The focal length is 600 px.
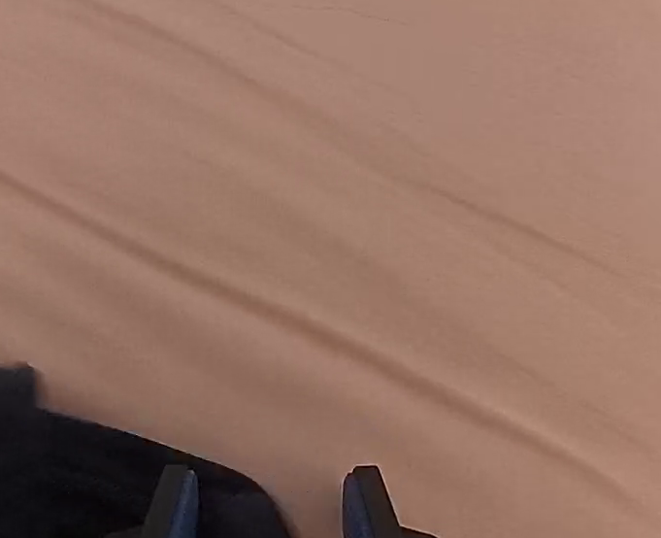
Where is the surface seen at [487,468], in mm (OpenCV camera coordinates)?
(41, 50, 144)

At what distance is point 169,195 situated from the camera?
0.509 ft

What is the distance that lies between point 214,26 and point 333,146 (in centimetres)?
5.9

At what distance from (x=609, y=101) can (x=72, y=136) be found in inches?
7.75

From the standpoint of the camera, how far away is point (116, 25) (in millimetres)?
176

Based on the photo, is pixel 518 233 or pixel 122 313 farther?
pixel 518 233

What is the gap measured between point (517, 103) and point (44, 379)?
175 millimetres

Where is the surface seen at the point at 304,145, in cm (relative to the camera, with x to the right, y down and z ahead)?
(-0.7, -3.6, 17.2)

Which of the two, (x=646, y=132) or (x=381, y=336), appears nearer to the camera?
(x=381, y=336)

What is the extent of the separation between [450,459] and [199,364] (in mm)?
66

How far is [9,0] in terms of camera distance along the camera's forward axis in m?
0.173

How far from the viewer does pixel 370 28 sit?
200 millimetres

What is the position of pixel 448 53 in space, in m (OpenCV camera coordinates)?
(0.043, -0.077, 0.204)

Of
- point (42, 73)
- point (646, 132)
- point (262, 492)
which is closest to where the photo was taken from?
point (262, 492)

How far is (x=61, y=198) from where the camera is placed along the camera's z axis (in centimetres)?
14.8

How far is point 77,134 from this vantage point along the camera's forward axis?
0.157 m

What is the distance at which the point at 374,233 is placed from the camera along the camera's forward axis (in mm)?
165

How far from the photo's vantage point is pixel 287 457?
134mm

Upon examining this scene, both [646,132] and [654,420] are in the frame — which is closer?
[654,420]

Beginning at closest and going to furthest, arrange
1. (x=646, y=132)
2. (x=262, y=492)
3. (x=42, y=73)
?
1. (x=262, y=492)
2. (x=42, y=73)
3. (x=646, y=132)

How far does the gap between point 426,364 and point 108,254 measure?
0.086 m

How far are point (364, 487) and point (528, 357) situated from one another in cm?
7.3

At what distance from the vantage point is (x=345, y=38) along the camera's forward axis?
194 mm
